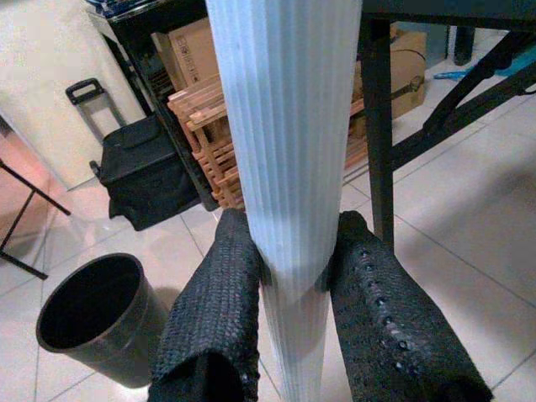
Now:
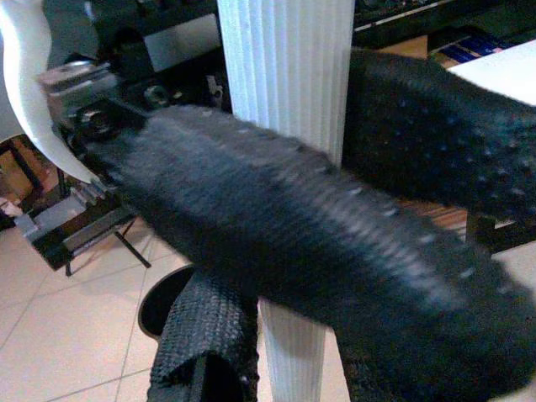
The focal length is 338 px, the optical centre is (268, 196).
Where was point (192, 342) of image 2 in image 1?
on the gripper
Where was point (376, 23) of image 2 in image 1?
out of view
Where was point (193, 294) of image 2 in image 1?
on the gripper
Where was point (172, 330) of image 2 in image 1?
on the gripper
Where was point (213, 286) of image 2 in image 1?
on the gripper
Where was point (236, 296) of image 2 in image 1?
on the gripper
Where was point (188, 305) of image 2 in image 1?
on the gripper
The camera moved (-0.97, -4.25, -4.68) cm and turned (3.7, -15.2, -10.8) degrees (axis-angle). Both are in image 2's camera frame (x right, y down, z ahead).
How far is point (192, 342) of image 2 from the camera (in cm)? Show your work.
In image 1: it moves with the camera, so can't triangulate
Depth ~ 5.6 cm
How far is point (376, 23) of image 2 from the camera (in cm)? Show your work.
In image 1: out of view, so can't triangulate
Depth ~ 89.7 cm
